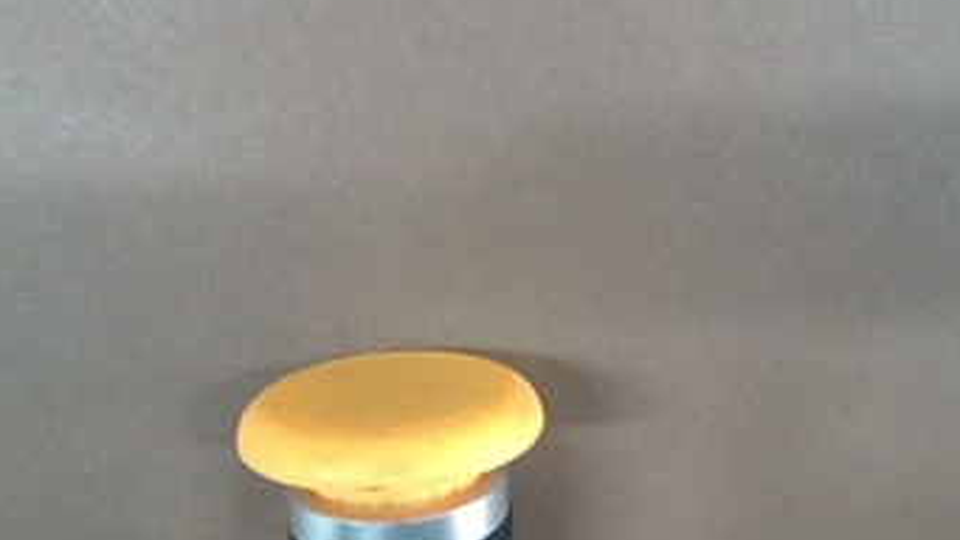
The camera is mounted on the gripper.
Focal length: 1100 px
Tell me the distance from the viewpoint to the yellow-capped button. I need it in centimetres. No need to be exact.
In camera coordinates, the yellow-capped button has a depth of 14 cm.
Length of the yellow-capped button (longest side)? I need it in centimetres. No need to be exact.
Physically, the yellow-capped button is about 4 cm in length.
